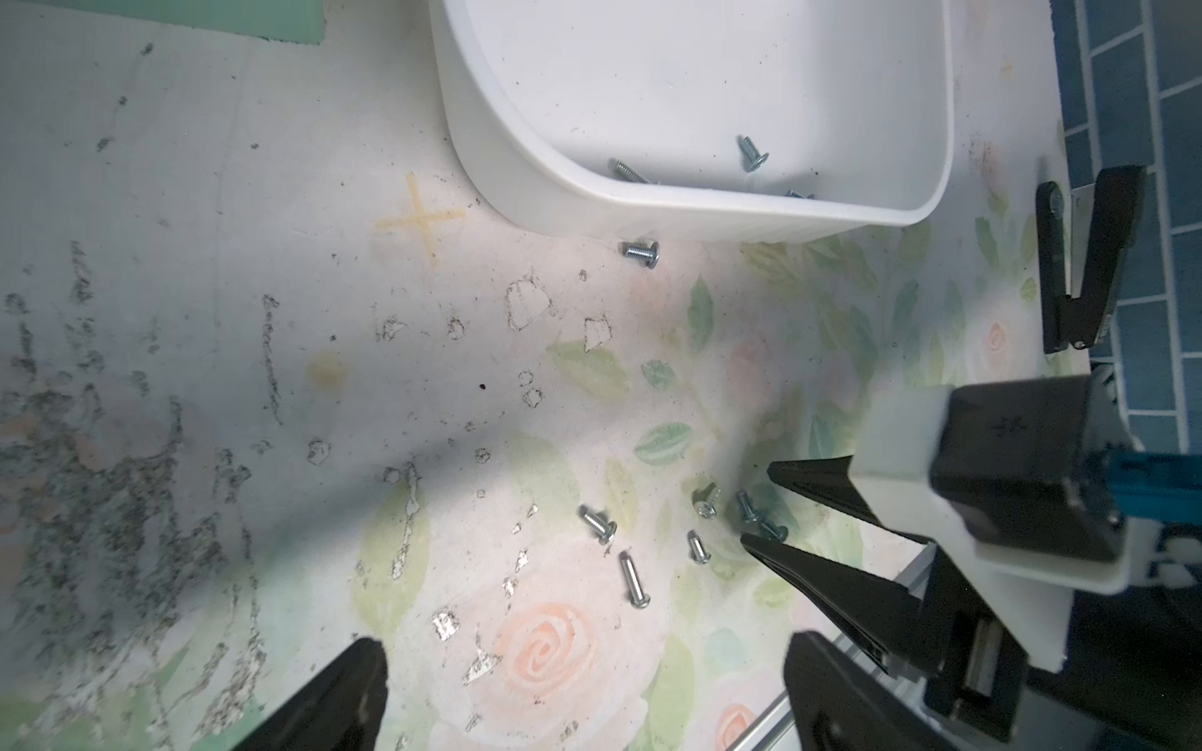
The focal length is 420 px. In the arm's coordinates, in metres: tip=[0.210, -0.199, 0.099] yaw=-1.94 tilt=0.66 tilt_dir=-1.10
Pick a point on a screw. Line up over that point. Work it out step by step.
Screw: pixel (640, 598)
Spot straight below the gripper: (489, 530)
Offset right in the image ≈ 0.073 m
Offset up in the image ≈ -0.040 m
Image right, in the arm's axes = (cos(yaw), sin(yaw)) = (cos(-1.94), sin(-1.94)) = (-0.361, -0.933)
Image up, in the arm's axes = (-sin(yaw), cos(yaw)) = (0.933, -0.361)
Move = offset right * image right + offset up * image up = 0.073 * (-0.361, -0.933) + (-0.040) * (0.933, -0.361) = (-0.064, -0.054) m
New position = tip + move = (0.210, -0.199) + (-0.064, -0.054) = (0.146, -0.253) m
Length of the move = sqrt((-0.064)^2 + (-0.054)^2) = 0.084 m
Lined up before the move (within 0.02 m)? 0.084 >= 0.02, so no
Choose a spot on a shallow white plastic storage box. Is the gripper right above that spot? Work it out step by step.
Shallow white plastic storage box: pixel (578, 84)
Spot straight below the gripper: (489, 530)
Offset right in the image ≈ 0.038 m
Offset up in the image ≈ 0.181 m
Image right, in the arm's axes = (cos(yaw), sin(yaw)) = (cos(-1.94), sin(-1.94)) = (-0.361, -0.933)
Image up, in the arm's axes = (-sin(yaw), cos(yaw)) = (0.933, -0.361)
Move = offset right * image right + offset up * image up = 0.038 * (-0.361, -0.933) + 0.181 * (0.933, -0.361) = (0.155, -0.101) m
New position = tip + move = (0.210, -0.199) + (0.155, -0.101) = (0.365, -0.300) m
Length of the move = sqrt(0.155^2 + (-0.101)^2) = 0.185 m
Lined up (within 0.02 m)? 0.185 >= 0.02, so no
